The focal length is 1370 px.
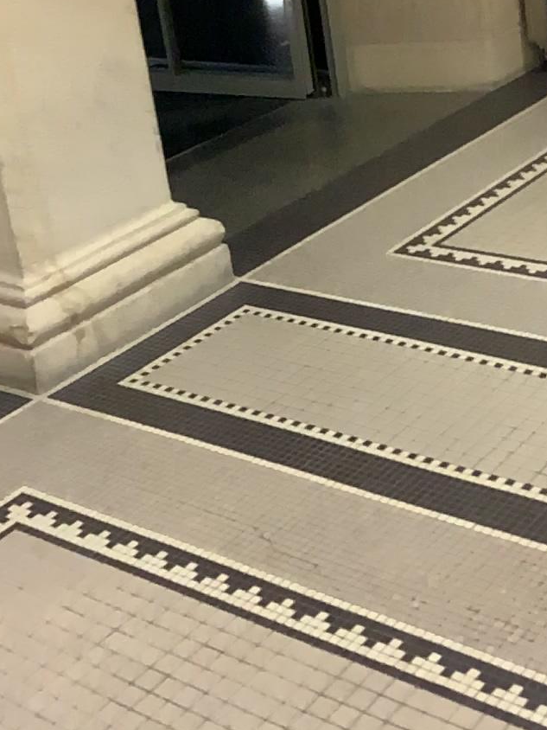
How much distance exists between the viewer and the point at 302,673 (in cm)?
234

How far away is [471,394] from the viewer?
10.1 ft

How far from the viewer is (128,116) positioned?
3.66 metres

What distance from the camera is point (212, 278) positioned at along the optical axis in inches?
150

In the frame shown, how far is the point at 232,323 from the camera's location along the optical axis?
360cm

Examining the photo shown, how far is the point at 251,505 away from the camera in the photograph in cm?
284

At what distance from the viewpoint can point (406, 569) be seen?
8.36 ft

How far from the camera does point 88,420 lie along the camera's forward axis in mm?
3263

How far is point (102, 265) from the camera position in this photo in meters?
3.60

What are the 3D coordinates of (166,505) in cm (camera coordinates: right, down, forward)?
(-22, 28, 289)

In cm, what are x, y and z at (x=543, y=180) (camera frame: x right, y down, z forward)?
(83, -57, 418)
